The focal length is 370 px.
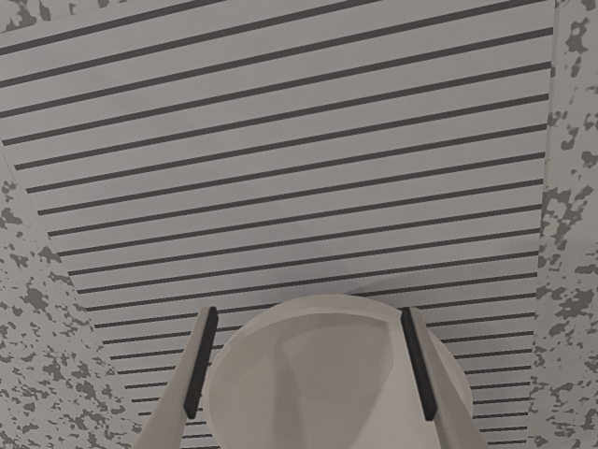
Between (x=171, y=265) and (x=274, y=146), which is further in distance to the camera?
(x=171, y=265)

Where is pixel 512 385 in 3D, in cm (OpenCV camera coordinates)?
(11.5, 8.7, 19.8)

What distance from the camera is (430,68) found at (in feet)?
0.46

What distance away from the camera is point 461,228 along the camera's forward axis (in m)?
0.16

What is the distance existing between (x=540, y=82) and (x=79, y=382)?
0.28 metres

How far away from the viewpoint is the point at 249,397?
192 millimetres

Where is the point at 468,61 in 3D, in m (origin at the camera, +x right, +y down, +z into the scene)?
(0.063, -0.061, 0.138)

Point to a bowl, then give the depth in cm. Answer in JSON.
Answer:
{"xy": [321, 380], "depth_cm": 20.1}

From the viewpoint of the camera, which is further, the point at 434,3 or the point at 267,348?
the point at 267,348

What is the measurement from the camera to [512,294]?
176mm

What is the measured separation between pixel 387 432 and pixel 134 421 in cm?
15.6

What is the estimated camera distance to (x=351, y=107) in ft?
0.48

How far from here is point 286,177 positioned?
161 millimetres

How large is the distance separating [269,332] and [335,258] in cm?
5.1

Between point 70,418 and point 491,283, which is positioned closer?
point 491,283

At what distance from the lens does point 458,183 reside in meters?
0.16

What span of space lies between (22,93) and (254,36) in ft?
0.33

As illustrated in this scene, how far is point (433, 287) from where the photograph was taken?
0.582 ft
